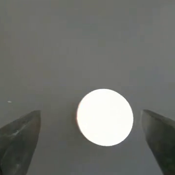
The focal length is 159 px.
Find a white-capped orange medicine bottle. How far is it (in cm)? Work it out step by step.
Location: (104, 117)
Edges: (83, 96), (125, 138)
Size in pixels = √((125 - 83)² + (138 - 96)²) = 59 px
Actual size ≈ 4.8 cm
Depth = focal length × actual size / size in pixels = 159 × 4.8 / 59 = 12.9 cm
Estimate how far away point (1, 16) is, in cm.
20.9
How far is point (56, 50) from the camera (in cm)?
20.7
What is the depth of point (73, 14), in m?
0.22
